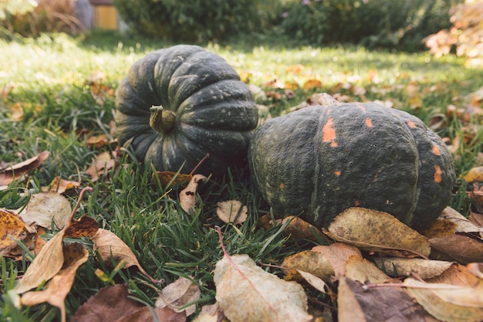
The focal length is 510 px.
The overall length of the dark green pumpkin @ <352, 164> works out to 18.9 centimeters.
